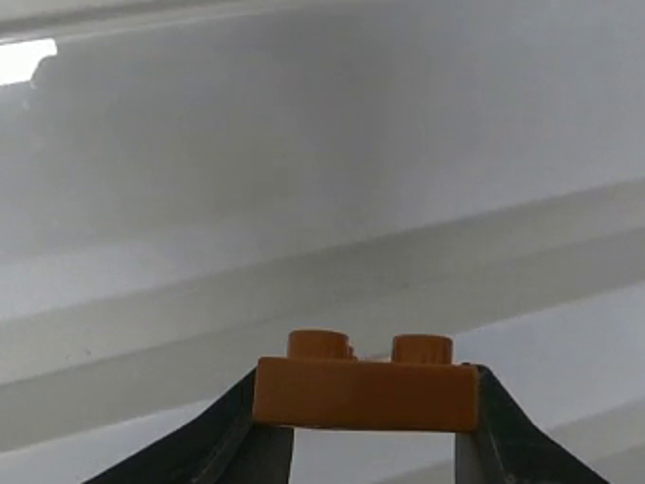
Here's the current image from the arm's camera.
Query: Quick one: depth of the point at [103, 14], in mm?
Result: Roughly 167 mm.
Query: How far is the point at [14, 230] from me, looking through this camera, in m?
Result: Roughly 0.177 m.
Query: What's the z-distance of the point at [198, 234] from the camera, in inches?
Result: 7.4 in.
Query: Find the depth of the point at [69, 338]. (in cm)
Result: Close to 18.7 cm.
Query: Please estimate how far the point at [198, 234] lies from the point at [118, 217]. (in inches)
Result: Best guess: 0.7 in.
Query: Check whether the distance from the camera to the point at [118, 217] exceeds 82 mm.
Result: Yes
